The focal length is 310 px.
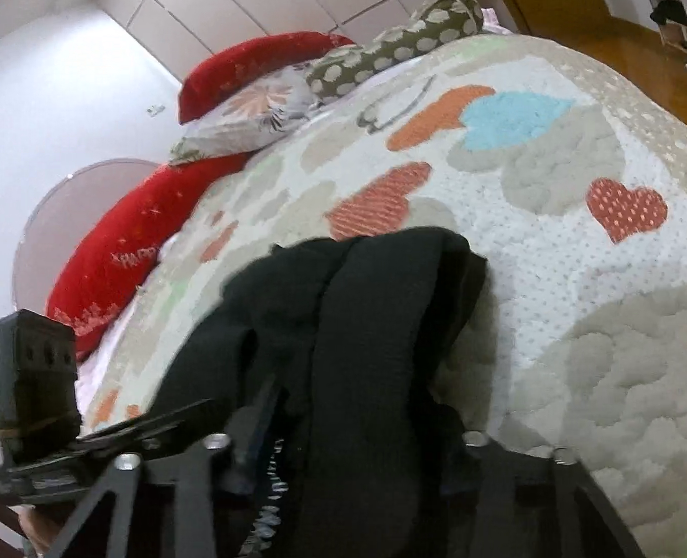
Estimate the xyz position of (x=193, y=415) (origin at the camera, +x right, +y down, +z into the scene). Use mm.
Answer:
(-69, 62, 121)

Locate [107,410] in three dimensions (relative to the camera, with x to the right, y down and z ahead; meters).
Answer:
(-0.355, 0.190, 0.337)

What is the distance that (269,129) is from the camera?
0.661 meters

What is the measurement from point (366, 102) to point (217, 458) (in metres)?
0.494

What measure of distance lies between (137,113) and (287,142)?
76.71 inches

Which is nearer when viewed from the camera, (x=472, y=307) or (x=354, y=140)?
(x=472, y=307)

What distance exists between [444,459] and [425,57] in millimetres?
600

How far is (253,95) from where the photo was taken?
70.4cm

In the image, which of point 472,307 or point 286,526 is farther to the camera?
point 472,307

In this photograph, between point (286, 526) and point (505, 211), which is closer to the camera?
point (286, 526)

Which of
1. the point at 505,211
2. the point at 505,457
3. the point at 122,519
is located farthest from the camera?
the point at 505,211

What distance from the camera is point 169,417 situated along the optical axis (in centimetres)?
11.5

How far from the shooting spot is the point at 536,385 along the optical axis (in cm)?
8.7

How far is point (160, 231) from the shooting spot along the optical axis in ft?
2.467

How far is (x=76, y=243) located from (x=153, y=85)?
1.415 meters

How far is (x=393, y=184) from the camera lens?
0.226m

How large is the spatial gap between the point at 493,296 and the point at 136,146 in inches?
89.13

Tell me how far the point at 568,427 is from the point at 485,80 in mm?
308

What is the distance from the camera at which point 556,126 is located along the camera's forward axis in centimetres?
15.2

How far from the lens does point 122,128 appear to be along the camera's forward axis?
152.8cm

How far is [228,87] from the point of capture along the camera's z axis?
0.725 meters

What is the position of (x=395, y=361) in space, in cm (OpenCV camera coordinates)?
(1.7, 2.6, 9.7)

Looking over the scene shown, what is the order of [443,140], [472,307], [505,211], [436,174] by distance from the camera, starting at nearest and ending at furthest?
[472,307], [505,211], [436,174], [443,140]
